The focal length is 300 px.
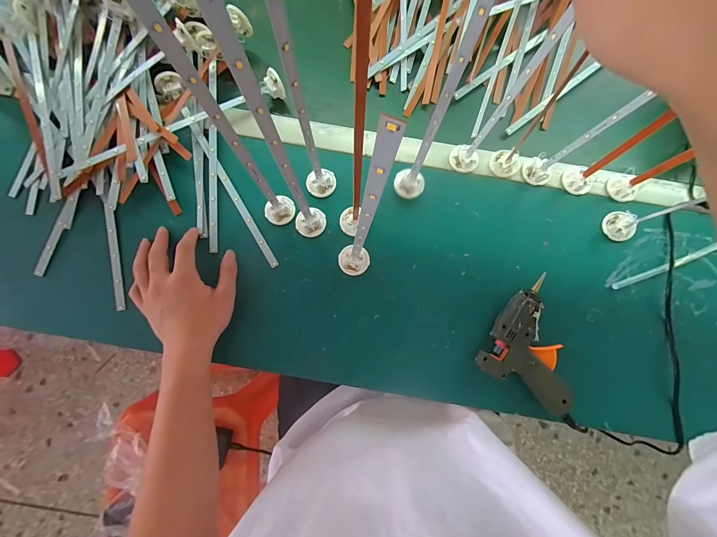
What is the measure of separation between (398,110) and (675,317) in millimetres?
456

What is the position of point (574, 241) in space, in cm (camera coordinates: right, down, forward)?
(28.4, -3.5, 39.8)

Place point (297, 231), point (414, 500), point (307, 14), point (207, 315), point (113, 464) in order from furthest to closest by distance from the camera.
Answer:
point (113, 464), point (307, 14), point (297, 231), point (207, 315), point (414, 500)

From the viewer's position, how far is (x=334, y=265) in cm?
39.1

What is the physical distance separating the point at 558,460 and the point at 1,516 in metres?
2.013

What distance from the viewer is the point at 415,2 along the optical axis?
453 mm

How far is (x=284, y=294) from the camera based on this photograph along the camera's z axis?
38.4 centimetres

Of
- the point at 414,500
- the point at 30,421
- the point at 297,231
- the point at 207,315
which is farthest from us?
the point at 30,421

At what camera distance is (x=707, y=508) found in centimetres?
18.6

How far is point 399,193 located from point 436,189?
0.055 m

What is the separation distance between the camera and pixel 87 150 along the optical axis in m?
0.392

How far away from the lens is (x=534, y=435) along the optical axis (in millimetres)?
1079

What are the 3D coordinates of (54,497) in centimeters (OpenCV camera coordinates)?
(-109.6, 82.7, 109.0)

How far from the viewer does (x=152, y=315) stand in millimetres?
347

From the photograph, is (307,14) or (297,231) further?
(307,14)

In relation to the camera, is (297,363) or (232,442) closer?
(297,363)

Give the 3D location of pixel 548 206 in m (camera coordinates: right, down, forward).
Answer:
(0.255, -0.083, 0.406)

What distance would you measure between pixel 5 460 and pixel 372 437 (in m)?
1.655

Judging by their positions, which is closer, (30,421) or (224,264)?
(224,264)

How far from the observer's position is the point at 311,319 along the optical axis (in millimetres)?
383

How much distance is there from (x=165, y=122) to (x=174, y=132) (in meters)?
0.023

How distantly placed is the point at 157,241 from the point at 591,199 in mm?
576

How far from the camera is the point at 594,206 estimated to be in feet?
1.357
